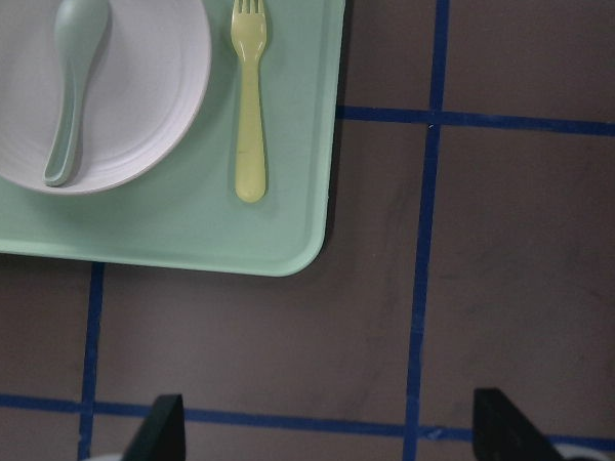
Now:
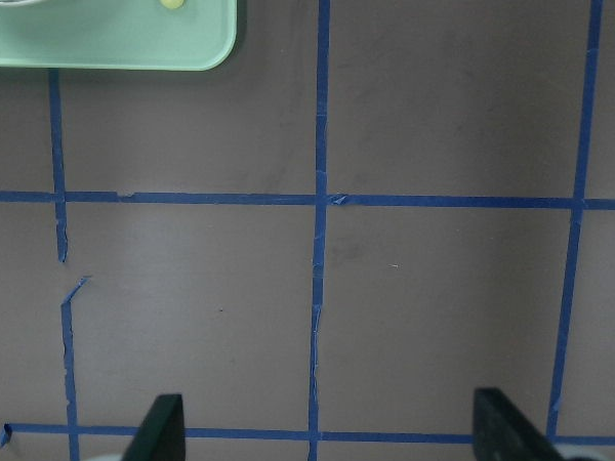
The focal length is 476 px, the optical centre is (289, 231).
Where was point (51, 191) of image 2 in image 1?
[78, 399]
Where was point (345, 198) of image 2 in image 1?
[442, 431]
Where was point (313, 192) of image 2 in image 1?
[401, 421]
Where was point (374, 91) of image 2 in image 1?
[481, 308]
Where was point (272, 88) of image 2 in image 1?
[359, 297]
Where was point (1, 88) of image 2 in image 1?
[34, 276]
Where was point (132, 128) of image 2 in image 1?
[187, 333]
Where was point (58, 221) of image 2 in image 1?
[82, 437]
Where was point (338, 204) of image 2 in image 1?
[432, 438]
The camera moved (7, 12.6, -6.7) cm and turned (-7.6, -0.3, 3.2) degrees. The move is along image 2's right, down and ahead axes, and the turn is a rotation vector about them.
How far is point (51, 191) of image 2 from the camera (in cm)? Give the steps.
Match in image 1: (78, 399)
Lens distortion: small
Corrected for the turn = (78, 399) rotated by (7.6, 0.3, -3.2) degrees = (97, 341)
Parallax in y = 341 - 191 = 150 px
Pixels from centre = 341 - 231 = 110 px
Depth = (focal length * move down - pixels from centre * move ahead) / parallax = (476 * 12.6 - 110 * (-6.7)) / 150 = (5997.6 - (-737)) / 150 = 6734.6 / 150 = 44.9 cm
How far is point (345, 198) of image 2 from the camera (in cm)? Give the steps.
Match in image 1: (442, 431)
Lens distortion: small
Corrected for the turn = (442, 431) rotated by (7.6, 0.3, -3.2) degrees = (447, 352)
Parallax in y = 352 - 198 = 154 px
Pixels from centre = 352 - 231 = 121 px
Depth = (focal length * move down - pixels from centre * move ahead) / parallax = (476 * 12.6 - 121 * (-6.7)) / 154 = (5997.6 - (-810.7)) / 154 = 6808.3 / 154 = 44.2 cm
